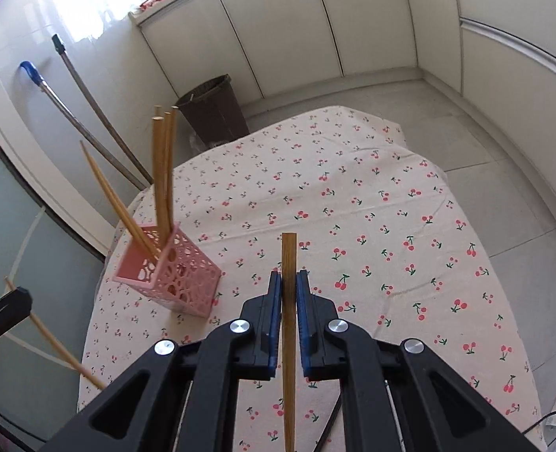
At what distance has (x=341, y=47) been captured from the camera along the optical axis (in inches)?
33.53

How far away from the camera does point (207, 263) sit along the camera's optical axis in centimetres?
28.3

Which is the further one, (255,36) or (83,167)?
(255,36)

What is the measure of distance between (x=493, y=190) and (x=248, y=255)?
67.5cm

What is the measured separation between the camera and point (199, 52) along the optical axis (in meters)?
0.860

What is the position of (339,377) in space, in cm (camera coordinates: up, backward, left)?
(-4.9, -6.6, -1.9)

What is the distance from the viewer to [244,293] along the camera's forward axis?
27.7 centimetres

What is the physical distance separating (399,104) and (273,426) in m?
1.108

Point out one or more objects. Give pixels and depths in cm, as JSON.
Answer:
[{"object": "cherry-print cloth", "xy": [372, 204], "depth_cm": 28.7}]

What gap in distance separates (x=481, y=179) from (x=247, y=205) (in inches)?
25.98

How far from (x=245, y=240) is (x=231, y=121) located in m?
0.765

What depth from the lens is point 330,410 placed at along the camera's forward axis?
168 mm

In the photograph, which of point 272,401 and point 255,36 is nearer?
point 272,401

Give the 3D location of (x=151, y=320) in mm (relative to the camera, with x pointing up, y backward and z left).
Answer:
(-135, -296, 181)

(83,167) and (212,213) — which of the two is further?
(83,167)

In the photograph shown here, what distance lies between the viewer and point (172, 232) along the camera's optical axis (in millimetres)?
227

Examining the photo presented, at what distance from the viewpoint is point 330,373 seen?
0.065 meters

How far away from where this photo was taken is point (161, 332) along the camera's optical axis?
0.914 feet
